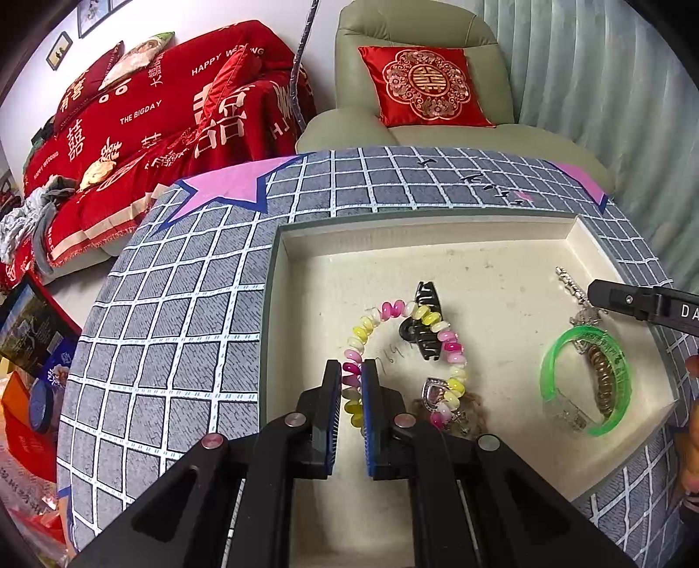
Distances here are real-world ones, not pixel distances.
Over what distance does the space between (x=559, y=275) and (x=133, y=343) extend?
37.6 cm

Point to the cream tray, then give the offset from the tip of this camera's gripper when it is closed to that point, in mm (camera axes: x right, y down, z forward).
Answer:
(436, 262), offset (66, -63, 71)

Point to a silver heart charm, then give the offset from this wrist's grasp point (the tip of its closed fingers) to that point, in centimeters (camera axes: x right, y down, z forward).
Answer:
(436, 393), offset (4.4, 1.4, -0.1)

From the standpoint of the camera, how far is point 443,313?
0.173 m

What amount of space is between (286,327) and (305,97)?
1305mm

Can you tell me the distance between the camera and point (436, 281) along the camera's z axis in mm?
190

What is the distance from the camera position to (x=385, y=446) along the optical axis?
7.0 cm

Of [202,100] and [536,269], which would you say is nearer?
[536,269]

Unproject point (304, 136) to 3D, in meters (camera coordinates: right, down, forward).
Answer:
(-0.114, -0.386, 0.550)

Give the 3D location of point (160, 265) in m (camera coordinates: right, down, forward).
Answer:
(-0.199, -0.035, 0.225)

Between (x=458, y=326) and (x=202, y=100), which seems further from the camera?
(x=202, y=100)

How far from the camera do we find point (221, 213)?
26.7 cm

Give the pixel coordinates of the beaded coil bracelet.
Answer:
[406, 349]

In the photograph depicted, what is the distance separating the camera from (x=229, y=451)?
0.064 metres

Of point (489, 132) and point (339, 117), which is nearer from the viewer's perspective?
point (339, 117)

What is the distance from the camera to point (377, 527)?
9.9cm

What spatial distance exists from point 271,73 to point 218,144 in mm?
572

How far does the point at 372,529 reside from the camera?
0.098m

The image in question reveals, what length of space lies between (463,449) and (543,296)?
17.0 centimetres

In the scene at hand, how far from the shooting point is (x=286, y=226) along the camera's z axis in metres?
0.187
